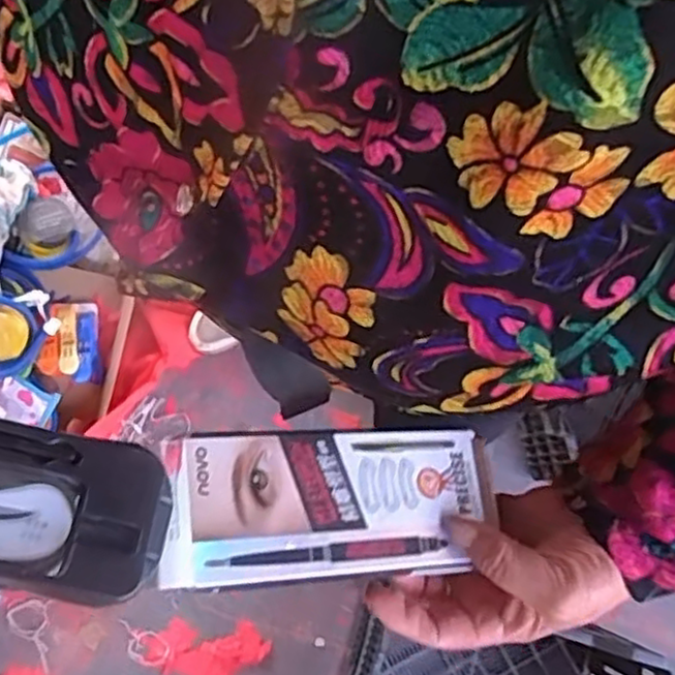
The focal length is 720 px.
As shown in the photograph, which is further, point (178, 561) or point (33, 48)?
point (178, 561)

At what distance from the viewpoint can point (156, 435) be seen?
1236 mm

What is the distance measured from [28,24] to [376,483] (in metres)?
0.260

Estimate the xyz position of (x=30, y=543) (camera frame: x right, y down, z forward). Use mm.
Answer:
(-132, 88, 296)

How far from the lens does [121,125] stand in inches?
9.56

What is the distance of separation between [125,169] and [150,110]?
0.037m

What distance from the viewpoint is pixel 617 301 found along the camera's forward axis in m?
0.227

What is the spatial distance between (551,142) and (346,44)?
56 millimetres

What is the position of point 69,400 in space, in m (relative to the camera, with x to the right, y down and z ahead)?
(-0.459, 0.107, 1.184)

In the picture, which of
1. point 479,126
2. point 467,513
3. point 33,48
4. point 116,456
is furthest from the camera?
point 467,513

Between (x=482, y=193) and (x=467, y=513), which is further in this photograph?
(x=467, y=513)

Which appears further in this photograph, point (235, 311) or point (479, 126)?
point (235, 311)

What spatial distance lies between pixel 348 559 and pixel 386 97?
236 millimetres

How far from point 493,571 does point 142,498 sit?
0.574ft

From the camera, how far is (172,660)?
1199 millimetres

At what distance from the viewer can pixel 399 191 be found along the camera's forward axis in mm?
209

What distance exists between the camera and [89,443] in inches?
12.28

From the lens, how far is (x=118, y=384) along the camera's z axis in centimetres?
120.7

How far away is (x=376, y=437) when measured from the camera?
385 mm

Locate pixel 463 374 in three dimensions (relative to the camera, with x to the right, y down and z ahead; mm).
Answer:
(42, 13, 256)

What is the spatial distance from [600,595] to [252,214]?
0.832 feet

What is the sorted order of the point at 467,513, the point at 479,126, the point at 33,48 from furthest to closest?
1. the point at 467,513
2. the point at 33,48
3. the point at 479,126

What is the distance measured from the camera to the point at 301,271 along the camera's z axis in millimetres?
243
